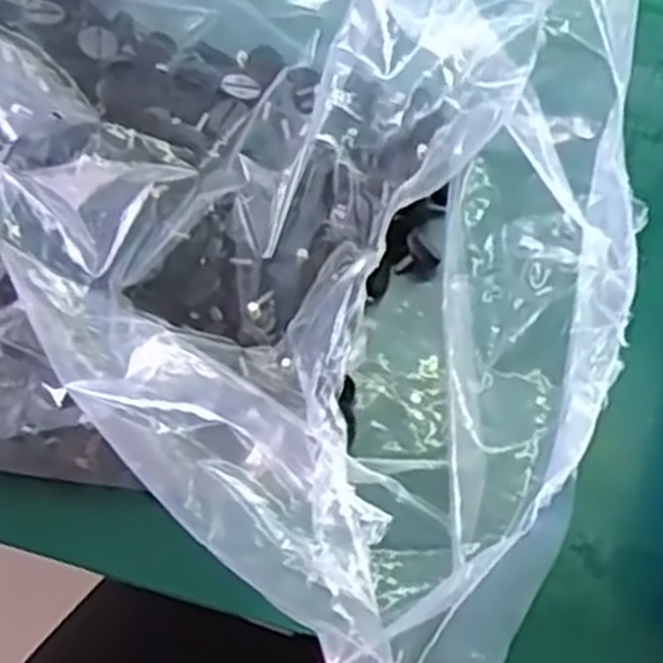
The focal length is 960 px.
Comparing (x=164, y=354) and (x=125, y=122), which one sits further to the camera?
(x=125, y=122)

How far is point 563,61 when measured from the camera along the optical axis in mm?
327

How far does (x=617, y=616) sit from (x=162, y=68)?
276mm

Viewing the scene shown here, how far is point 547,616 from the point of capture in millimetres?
327

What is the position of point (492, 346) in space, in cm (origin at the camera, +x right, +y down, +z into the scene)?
(6.0, 0.5, 35.3)

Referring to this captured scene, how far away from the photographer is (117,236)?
337mm

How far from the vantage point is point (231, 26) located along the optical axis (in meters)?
0.40

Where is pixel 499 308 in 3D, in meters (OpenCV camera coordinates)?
(0.063, -0.009, 0.360)

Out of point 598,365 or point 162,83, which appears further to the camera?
point 162,83

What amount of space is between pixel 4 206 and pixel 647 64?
277 millimetres

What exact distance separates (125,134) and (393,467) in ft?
0.55

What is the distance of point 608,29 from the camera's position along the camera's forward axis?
32.8cm

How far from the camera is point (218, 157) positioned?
372 millimetres

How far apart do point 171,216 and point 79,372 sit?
71mm

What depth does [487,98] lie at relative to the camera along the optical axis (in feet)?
1.08

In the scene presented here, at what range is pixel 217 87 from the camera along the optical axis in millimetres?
395

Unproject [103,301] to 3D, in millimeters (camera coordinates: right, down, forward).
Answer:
(-78, -10, 326)

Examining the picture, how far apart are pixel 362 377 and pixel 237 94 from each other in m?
0.13

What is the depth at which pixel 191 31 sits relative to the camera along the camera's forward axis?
1.344ft

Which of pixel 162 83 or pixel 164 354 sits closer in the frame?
pixel 164 354

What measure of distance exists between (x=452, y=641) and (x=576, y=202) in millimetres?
164
